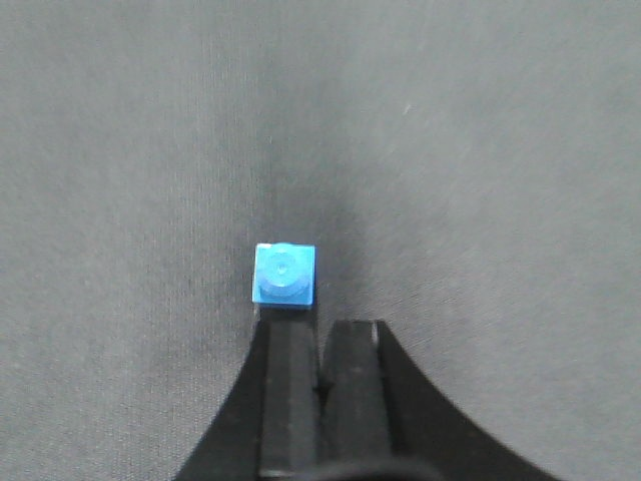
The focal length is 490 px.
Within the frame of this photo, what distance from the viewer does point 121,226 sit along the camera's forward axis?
0.998 feet

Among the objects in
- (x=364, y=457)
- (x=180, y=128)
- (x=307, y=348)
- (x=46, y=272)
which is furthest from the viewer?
(x=180, y=128)

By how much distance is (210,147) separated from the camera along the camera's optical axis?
32.0 centimetres

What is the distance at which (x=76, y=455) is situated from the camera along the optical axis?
10.69 inches

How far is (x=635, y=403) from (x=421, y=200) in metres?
0.173

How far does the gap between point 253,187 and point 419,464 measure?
0.845 ft

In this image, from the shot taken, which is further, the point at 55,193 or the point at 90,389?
the point at 55,193

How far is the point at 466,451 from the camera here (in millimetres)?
71

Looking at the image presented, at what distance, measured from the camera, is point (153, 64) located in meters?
0.334

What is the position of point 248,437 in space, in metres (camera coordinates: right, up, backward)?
(-0.011, -0.034, -0.079)

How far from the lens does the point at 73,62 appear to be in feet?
1.086

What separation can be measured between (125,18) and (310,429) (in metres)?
0.339

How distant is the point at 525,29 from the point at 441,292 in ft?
0.654

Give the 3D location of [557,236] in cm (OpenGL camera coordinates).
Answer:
(15.2, -0.8, -31.7)

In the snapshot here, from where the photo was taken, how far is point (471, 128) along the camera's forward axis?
0.333 m

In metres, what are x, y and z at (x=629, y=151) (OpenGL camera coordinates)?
(0.206, 0.048, -0.331)

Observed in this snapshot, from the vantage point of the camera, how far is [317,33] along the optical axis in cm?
34.6

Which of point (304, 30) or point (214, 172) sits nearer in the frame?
point (214, 172)

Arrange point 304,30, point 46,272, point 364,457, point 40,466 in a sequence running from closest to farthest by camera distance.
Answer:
point 364,457 → point 40,466 → point 46,272 → point 304,30

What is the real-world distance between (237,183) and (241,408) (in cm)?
23.8

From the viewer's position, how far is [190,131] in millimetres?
322
